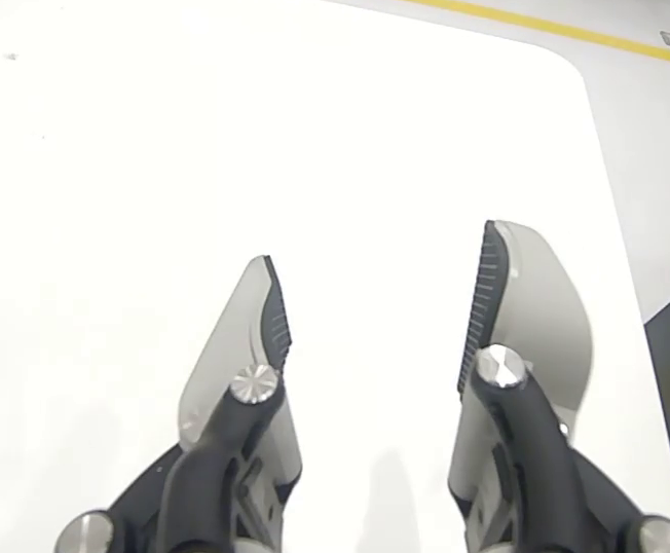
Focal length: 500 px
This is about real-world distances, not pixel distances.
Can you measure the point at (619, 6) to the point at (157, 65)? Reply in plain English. Just about 241.1 centimeters.
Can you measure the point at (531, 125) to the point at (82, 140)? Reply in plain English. Just about 34.3 centimeters.
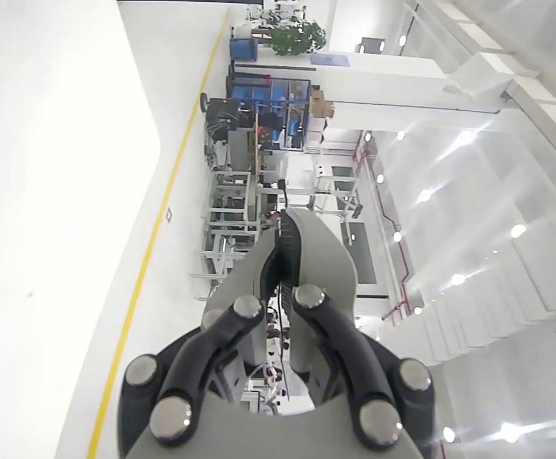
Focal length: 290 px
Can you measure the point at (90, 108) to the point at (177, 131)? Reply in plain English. Just about 263.9 centimeters.
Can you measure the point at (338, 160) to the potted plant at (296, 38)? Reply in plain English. Just about 322.2 centimeters.
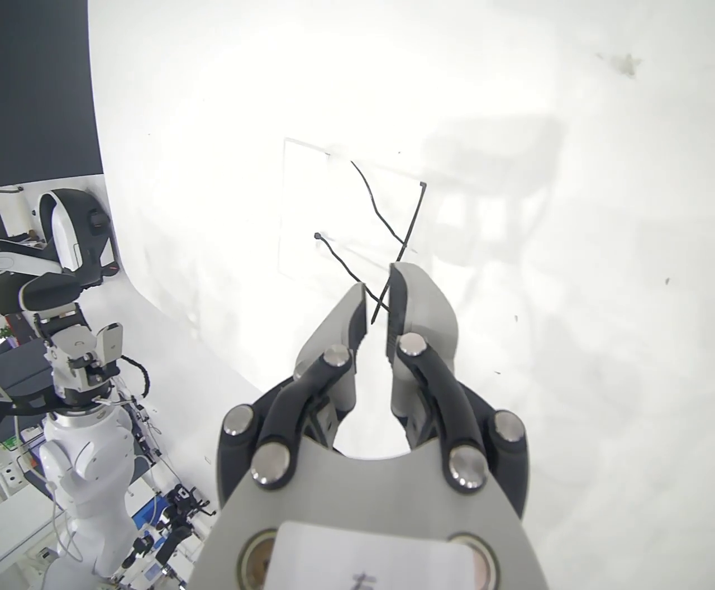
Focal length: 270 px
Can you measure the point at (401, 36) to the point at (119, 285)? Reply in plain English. Just about 347.6 centimeters.
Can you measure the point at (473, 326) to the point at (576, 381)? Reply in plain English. Just about 7.1 centimeters.
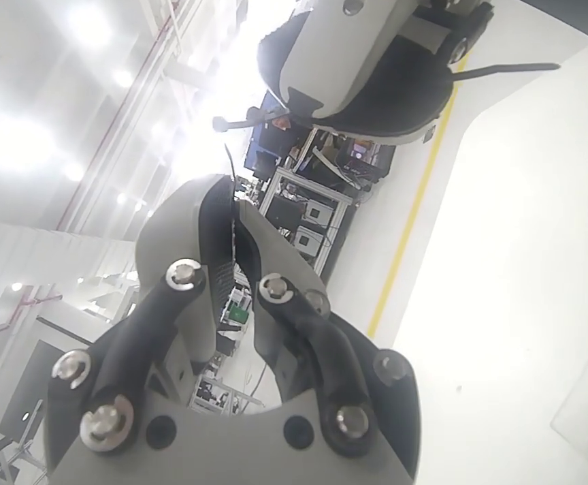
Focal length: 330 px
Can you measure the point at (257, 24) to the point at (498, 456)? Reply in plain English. Just about 895.2 centimeters.
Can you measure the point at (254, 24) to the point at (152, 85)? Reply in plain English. Just about 332.7 centimeters.
